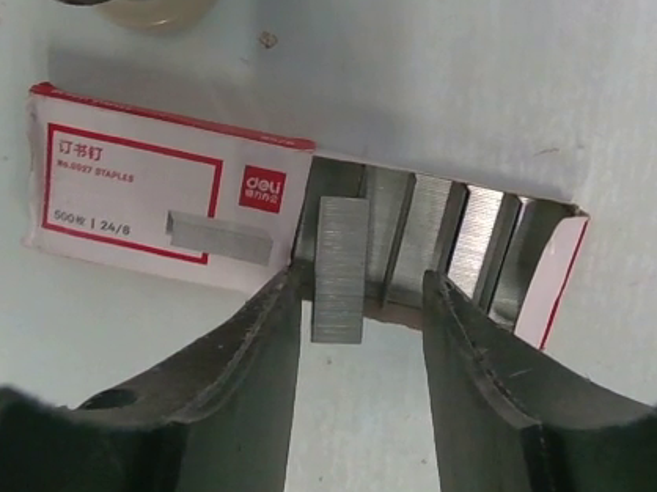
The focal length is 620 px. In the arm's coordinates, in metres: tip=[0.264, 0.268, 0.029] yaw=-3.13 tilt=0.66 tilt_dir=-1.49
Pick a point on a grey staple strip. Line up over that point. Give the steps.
Grey staple strip: pixel (343, 231)
Spot straight below the gripper: (361, 281)
Offset right in the image ≈ -0.004 m
Offset up in the image ≈ 0.013 m
Image right, in the arm's axes = (cos(yaw), sin(yaw)) = (cos(-3.13), sin(-3.13)) = (-1.000, -0.012)
Image up, in the arm's axes = (-sin(yaw), cos(yaw)) = (0.012, -1.000)
Move = offset right × image right + offset up × image up = -0.004 × (-1.000, -0.012) + 0.013 × (0.012, -1.000) = (0.004, -0.013) m
New position = tip + move = (0.264, 0.268) + (0.004, -0.013) = (0.268, 0.255) m
Length of the move = √(0.004² + (-0.013)²) = 0.014 m
Lined up to begin with (within 0.02 m)? 0.014 < 0.02, so yes
